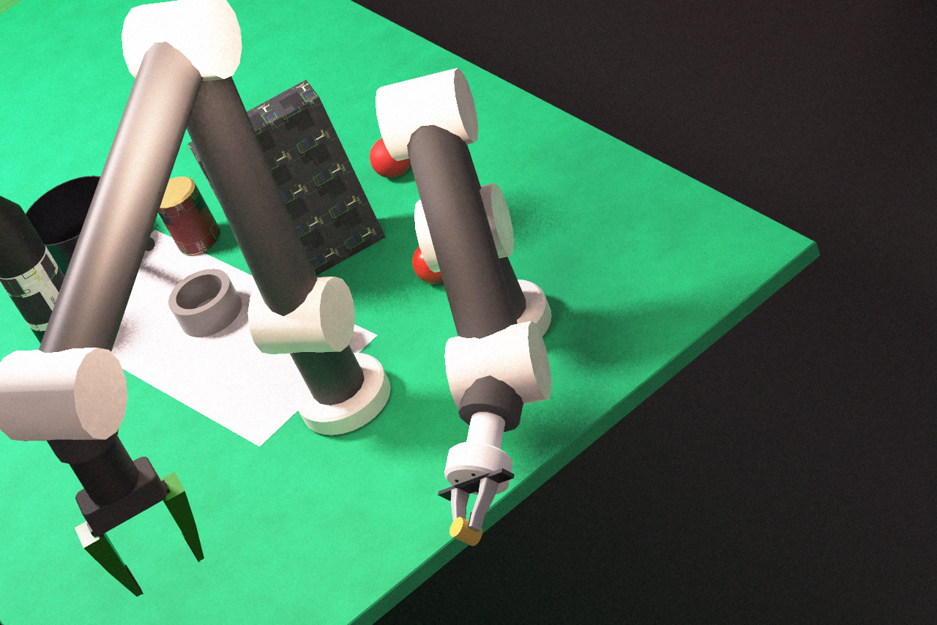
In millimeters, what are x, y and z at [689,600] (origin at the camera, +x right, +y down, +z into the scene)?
(363, 474, 3248)

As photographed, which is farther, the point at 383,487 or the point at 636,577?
the point at 636,577

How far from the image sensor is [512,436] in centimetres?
263.7

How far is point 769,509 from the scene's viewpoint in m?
3.332

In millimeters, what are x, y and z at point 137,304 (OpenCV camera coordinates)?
(-525, -12, 3130)

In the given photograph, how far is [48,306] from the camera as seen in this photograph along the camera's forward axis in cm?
306.3

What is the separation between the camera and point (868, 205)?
3.804 metres

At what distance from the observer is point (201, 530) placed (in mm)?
2702

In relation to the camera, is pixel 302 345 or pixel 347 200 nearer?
pixel 302 345

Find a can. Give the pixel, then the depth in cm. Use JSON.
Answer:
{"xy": [188, 216], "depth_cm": 312.5}

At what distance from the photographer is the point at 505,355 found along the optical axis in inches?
95.88

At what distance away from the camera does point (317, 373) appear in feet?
8.881

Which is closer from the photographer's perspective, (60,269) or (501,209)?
(501,209)

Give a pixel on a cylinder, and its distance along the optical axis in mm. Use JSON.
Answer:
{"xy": [465, 532], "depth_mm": 2365}

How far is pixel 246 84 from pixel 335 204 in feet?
2.010

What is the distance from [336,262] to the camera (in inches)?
119.41

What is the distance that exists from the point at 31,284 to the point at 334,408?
59.3 cm

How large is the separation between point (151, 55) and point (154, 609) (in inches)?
29.31

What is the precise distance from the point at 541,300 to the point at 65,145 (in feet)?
3.877
